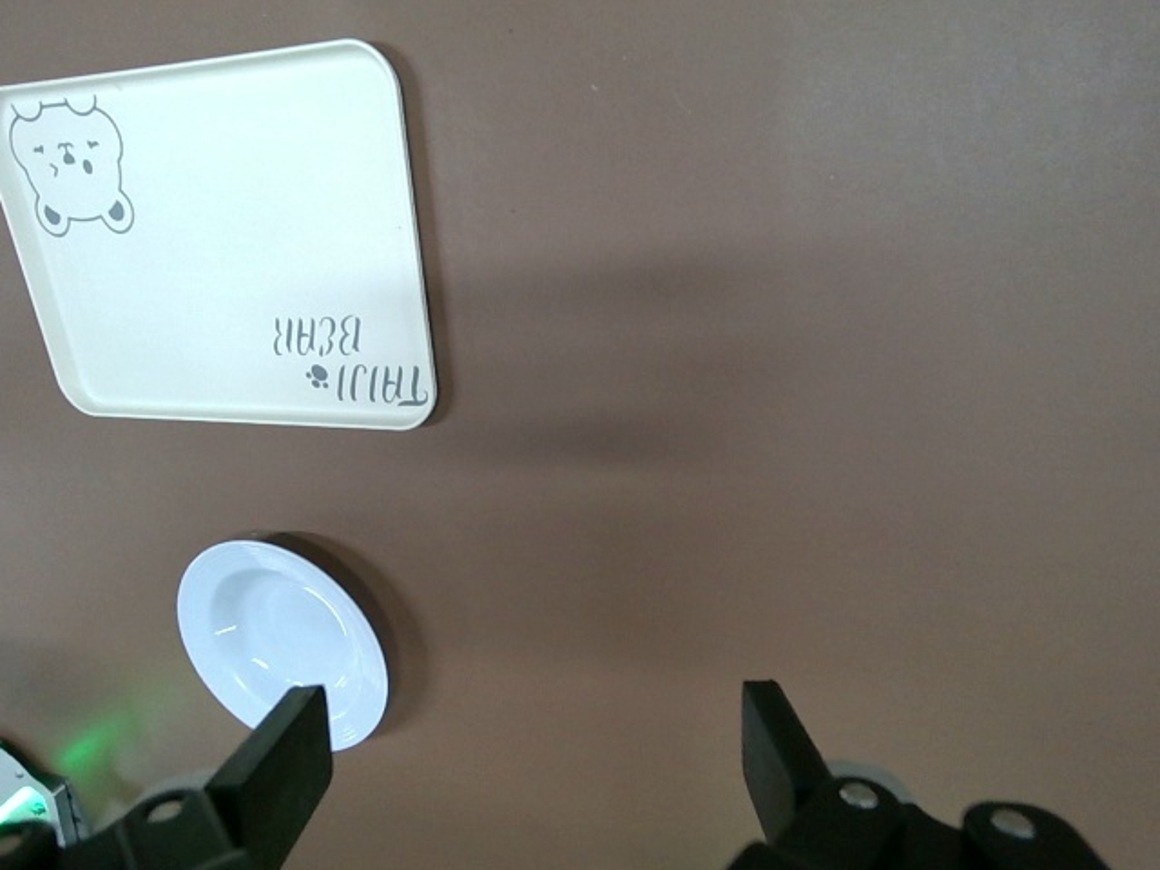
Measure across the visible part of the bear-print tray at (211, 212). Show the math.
Real size ~ 27.0 cm
Opposite edges: (190, 62), (234, 420)
Apparent size = sqrt((234 - 190)**2 + (420 - 62)**2) = 361 px
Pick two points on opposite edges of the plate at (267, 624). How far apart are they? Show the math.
Real size ~ 21.7 cm
Opposite edges: (195, 558), (369, 733)
Apparent size = sqrt((369 - 195)**2 + (733 - 558)**2) = 247 px
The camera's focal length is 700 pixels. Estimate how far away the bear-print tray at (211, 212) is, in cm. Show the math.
Depth = focal length * real size / apparent size = 700 * 27.0 / 361 = 52.4 cm
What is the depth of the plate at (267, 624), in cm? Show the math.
Depth = focal length * real size / apparent size = 700 * 21.7 / 247 = 61.5 cm
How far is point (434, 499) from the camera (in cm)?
55.7
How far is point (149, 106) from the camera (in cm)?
51.4
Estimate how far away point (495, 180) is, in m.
0.459
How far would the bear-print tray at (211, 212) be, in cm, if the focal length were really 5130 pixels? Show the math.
Depth = focal length * real size / apparent size = 5130 * 27.0 / 361 = 383.7 cm
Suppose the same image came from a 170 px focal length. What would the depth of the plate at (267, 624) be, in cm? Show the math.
Depth = focal length * real size / apparent size = 170 * 21.7 / 247 = 14.9 cm
